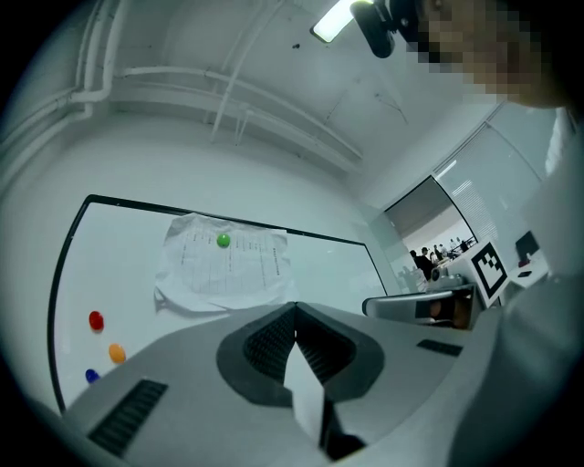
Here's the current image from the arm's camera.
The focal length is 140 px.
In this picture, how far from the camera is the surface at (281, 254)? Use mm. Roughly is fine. 380
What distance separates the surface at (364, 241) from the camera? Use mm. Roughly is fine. 1519
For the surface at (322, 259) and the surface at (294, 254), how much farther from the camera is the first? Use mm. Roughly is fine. 63
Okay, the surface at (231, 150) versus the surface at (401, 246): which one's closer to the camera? surface at (231, 150)
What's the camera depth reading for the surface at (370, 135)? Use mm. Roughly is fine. 1872
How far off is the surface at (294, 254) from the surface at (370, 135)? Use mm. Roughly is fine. 2630
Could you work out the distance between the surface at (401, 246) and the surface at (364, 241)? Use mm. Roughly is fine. 552
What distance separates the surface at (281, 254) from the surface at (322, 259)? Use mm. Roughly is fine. 170
